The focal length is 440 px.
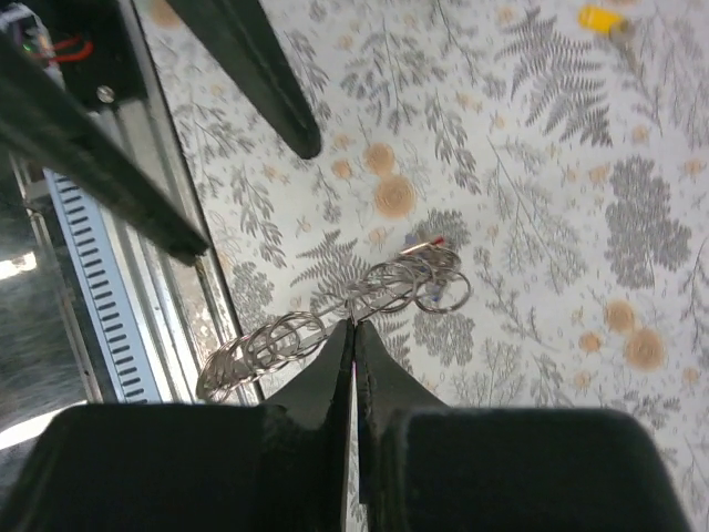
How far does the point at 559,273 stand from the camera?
0.42 metres

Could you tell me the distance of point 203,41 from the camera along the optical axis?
0.309 feet

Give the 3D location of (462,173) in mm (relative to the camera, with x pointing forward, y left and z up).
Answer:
(423, -102, 95)

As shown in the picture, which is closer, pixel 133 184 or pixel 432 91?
pixel 133 184

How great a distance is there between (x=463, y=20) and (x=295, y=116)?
0.42 m

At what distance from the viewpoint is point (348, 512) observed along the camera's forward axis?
7.8 centimetres

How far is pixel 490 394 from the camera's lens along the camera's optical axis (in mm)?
420

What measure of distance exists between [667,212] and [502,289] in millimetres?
184

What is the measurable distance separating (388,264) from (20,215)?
35.9 cm

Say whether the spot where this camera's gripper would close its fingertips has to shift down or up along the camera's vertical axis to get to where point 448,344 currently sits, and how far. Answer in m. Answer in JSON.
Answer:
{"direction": "down", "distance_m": 0.052}

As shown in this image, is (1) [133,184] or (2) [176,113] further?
(2) [176,113]

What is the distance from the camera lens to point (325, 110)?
422mm

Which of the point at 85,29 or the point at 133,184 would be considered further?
the point at 85,29

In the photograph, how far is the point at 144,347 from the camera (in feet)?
1.36

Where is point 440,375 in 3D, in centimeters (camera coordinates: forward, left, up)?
(41.9, -7.9, -10.1)

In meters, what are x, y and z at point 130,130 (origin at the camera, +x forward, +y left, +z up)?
(0.419, 0.222, 0.137)

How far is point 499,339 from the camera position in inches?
16.57

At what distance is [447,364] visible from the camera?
1.377 ft

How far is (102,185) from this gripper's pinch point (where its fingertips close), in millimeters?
93

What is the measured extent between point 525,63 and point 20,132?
459 mm

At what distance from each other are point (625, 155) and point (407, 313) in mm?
268

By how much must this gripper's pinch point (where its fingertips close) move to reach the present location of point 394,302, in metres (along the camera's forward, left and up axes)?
(0.268, -0.036, -0.011)

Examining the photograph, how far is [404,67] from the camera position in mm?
424

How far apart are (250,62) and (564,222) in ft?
1.35

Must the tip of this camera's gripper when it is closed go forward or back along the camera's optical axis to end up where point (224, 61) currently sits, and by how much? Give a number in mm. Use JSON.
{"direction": "back", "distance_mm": 58}
